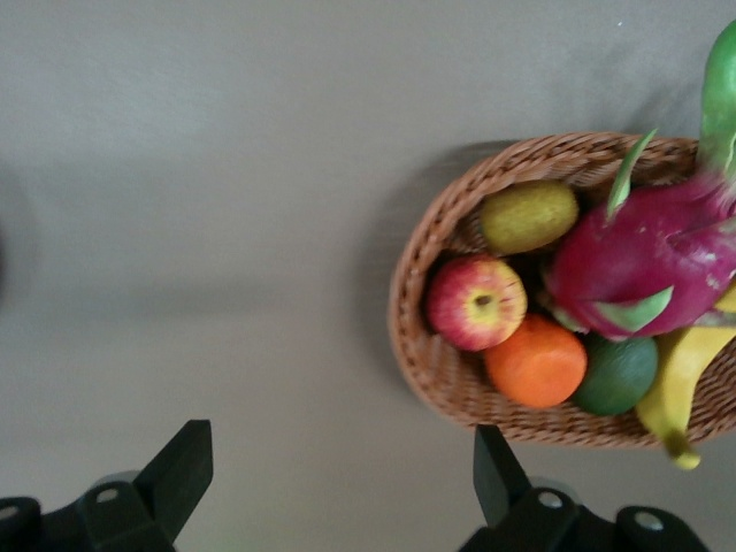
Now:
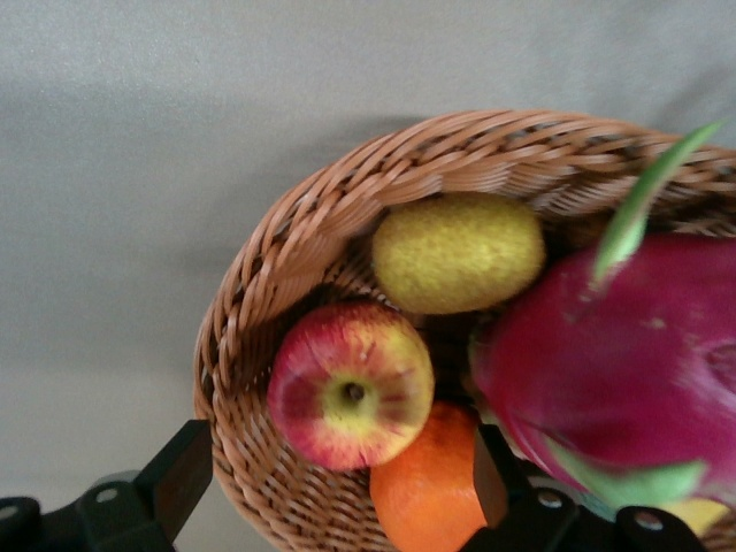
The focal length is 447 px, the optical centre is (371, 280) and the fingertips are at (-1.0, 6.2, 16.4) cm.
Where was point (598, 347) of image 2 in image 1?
[614, 249]
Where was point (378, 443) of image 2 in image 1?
[500, 328]
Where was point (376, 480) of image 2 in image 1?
[495, 360]
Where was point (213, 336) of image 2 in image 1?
[404, 280]
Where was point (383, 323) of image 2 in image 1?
[494, 260]
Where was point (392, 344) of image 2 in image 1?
[501, 270]
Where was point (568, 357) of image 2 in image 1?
[600, 258]
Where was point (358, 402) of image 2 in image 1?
[486, 306]
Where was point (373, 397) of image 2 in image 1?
[494, 301]
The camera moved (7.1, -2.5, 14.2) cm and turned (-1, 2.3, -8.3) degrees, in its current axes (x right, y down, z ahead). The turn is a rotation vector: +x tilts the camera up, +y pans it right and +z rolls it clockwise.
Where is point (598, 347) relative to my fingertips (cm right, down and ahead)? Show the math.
Same point in image 1: (614, 249)
Lens distortion: small
Without the rotation = (614, 249) rotated by (1, -2.3, 8.3) degrees = (594, 275)
Disparity in y = 275 − 347 = -72 px
Pixels from centre = 275 − 280 = -5 px
Depth = (focal length × move down − pixels from centre × move ahead) / disparity = (447 × (-2.5) − (-5) × 14.2) / (-72) = (-1117.5 − (-71)) / (-72) = -1046.5 / (-72) = 14.5 cm
Right of the camera = (x − centre x) × depth / focal length = (598 − 371) × 14.5 / 447 = 7.4 cm
Down from the camera = (y − centre y) × depth / focal length = (347 − 280) × 14.5 / 447 = 2.2 cm
Offset = (right, down, depth) − fingertips = (7.4, 2.2, 14.5) − (-1.0, 6.2, 16.4) = (8.4, -4.0, -1.9) cm
Between the fingers? no
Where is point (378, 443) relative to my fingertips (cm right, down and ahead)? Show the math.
Same point in image 1: (500, 328)
Lens distortion: small
Without the rotation = (500, 328) rotated by (1, -2.3, 8.3) degrees = (473, 336)
Disparity in y = 336 − 443 = -107 px
Pixels from centre = 336 − 280 = 56 px
Depth = (focal length × move down − pixels from centre × move ahead) / disparity = (447 × (-2.5) − 56 × 14.2) / (-107) = (-1117.5 − 795.2) / (-107) = -1912.7 / (-107) = 17.9 cm
Right of the camera = (x − centre x) × depth / focal length = (378 − 371) × 17.9 / 447 = 0.3 cm
Down from the camera = (y − centre y) × depth / focal length = (443 − 280) × 17.9 / 447 = 6.5 cm
Offset = (right, down, depth) − fingertips = (0.3, 6.5, 17.9) − (-1.0, 6.2, 16.4) = (1.3, 0.3, 1.5) cm
Between the fingers? maybe
